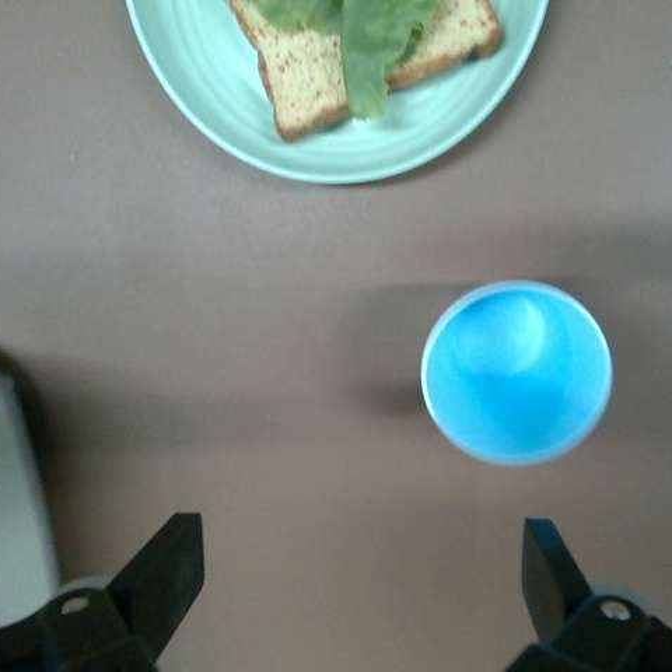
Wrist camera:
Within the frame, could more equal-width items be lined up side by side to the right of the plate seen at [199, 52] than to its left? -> yes
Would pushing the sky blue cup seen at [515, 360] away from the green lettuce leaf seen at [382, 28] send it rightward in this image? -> yes
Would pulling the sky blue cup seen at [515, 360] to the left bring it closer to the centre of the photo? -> yes
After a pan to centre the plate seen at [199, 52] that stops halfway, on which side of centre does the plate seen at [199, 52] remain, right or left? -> left
